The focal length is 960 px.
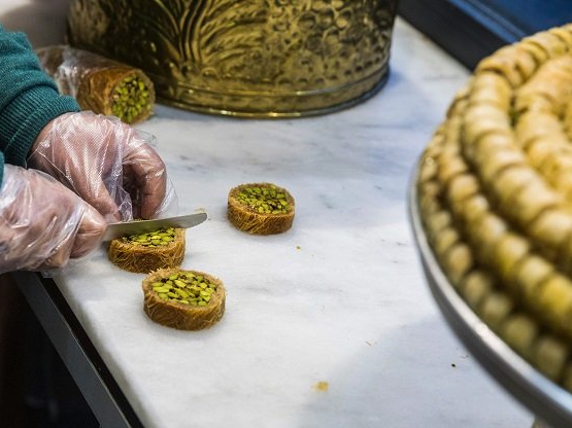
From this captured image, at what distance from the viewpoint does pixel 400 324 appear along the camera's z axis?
1006mm

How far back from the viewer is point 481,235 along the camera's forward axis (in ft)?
1.78

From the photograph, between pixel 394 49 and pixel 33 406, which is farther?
pixel 394 49

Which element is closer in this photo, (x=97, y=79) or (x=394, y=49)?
(x=97, y=79)

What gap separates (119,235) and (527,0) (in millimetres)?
875

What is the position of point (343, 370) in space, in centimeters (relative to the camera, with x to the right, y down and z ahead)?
(6, 15, 92)

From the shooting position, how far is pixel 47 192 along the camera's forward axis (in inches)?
38.7

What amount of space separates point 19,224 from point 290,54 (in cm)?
52

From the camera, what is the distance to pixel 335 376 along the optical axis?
2.99 ft

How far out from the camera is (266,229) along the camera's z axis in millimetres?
1115

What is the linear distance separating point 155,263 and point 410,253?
0.31 meters

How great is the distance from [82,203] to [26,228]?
0.25 ft

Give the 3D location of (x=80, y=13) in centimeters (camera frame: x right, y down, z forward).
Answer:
(-30, -29, 139)

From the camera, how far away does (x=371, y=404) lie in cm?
88

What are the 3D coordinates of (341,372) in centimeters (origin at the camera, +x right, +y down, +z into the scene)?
(5, 15, 92)

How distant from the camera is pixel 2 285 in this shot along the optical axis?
4.42 ft

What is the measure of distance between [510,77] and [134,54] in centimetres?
80

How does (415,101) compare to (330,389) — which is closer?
(330,389)

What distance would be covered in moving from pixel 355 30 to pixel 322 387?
0.63 meters

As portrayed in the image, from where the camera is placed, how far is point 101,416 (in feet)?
3.02

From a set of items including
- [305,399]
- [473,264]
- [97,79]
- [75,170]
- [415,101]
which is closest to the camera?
[473,264]

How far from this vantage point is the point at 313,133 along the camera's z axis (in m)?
1.39

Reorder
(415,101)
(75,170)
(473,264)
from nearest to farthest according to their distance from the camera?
(473,264)
(75,170)
(415,101)
